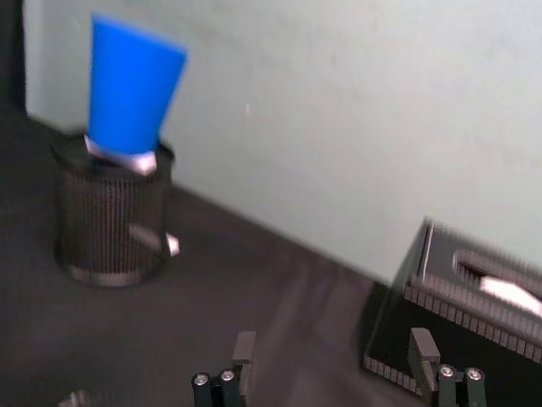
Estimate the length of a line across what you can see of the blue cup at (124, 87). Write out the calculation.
Real size ≈ 8.9 cm
Endpoints: (105, 157), (141, 31)
Apparent size = sqrt((141 - 105)^2 + (157 - 31)^2) = 131 px
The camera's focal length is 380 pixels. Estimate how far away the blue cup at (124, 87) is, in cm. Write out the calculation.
Distance from the camera = focal length * real size / apparent size = 380 * 8.9 / 131 = 25.8 cm
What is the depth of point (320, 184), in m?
0.732
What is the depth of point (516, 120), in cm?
59.0
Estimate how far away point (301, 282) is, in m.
0.374
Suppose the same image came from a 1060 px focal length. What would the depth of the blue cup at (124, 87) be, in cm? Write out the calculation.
Distance from the camera = focal length * real size / apparent size = 1060 * 8.9 / 131 = 72.0 cm
